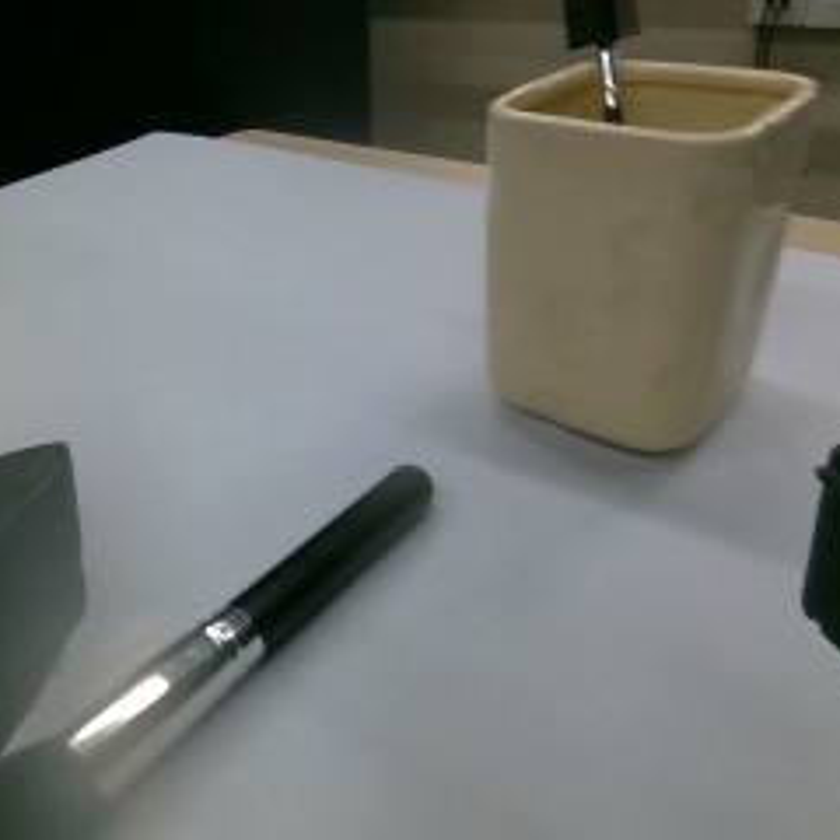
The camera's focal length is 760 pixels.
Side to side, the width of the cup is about 9.0 cm.
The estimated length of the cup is 13.2 cm.
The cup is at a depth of 20.8 cm.
